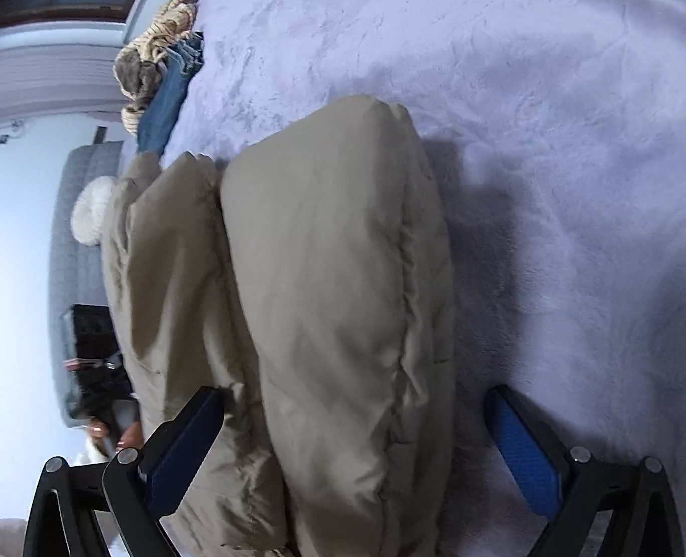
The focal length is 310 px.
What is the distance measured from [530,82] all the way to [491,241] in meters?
0.072

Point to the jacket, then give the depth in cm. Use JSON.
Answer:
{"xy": [331, 310], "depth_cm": 8.0}

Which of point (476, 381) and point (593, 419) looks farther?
point (476, 381)

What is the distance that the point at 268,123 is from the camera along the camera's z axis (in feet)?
0.722

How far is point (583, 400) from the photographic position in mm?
75

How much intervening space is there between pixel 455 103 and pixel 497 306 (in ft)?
0.298

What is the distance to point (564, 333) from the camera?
0.083m

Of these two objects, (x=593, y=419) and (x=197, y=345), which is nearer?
(x=593, y=419)

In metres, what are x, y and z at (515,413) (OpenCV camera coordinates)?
(0.055, 0.042, 0.081)

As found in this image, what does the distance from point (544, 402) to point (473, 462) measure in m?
0.041

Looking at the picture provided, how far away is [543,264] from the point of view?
92mm

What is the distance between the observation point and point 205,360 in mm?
126

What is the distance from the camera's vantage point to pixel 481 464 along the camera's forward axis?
100mm

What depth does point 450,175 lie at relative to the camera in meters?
0.118

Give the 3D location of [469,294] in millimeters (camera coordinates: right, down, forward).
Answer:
(48, 6, 111)

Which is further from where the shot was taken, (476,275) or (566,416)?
(476,275)

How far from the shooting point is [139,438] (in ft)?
0.793

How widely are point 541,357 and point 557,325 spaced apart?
0.013 m
